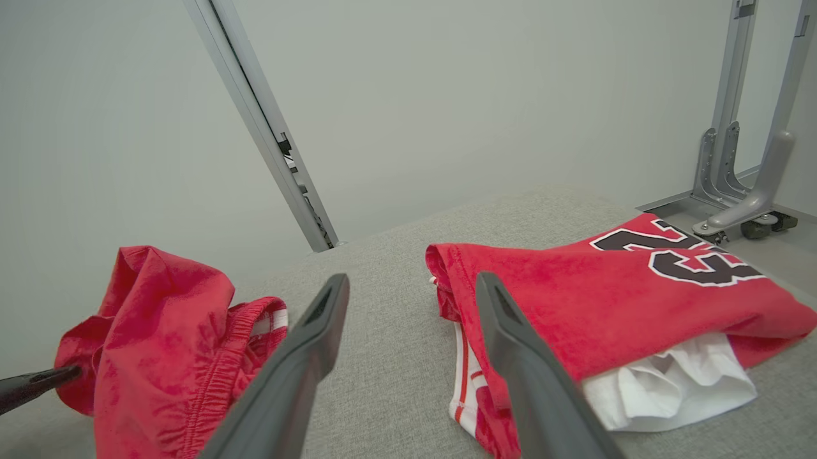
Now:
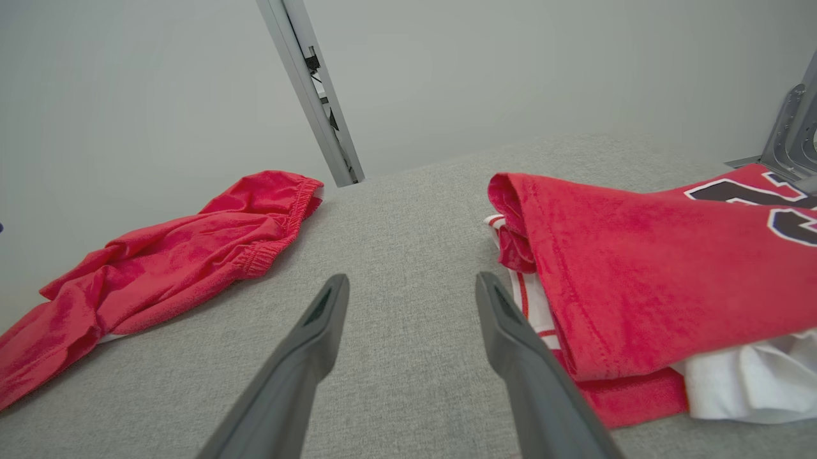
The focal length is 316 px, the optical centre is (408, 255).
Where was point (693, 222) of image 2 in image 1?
[586, 270]
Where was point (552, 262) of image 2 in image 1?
[473, 313]
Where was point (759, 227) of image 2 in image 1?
[641, 269]
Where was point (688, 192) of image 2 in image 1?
[592, 243]
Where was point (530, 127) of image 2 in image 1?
[484, 185]
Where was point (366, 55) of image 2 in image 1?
[332, 136]
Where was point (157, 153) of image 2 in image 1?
[138, 233]
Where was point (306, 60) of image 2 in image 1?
[279, 144]
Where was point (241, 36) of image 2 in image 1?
[219, 127]
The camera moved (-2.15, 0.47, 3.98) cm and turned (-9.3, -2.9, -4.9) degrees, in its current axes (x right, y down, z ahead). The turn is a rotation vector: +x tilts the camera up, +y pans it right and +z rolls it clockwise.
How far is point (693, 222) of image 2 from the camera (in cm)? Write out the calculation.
Same point in image 1: (586, 270)
Lens distortion: too large to triangulate
Depth: about 16.1 cm
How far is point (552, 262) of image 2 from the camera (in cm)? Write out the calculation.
Same point in image 1: (473, 313)
Lens distortion: small
Without the rotation = (473, 313) rotated by (9.3, 2.9, 4.9) degrees = (486, 267)
Shift in x = 486 - 552 = -66 px
Pixels from centre = 486 - 408 = 78 px
Depth = (focal length * move right - pixels from centre * move ahead) / shift = (316 * (-2.15) - 78 * 3.98) / (-66) = (-679.4 - 310.44) / (-66) = -989.84 / (-66) = 15.0 cm
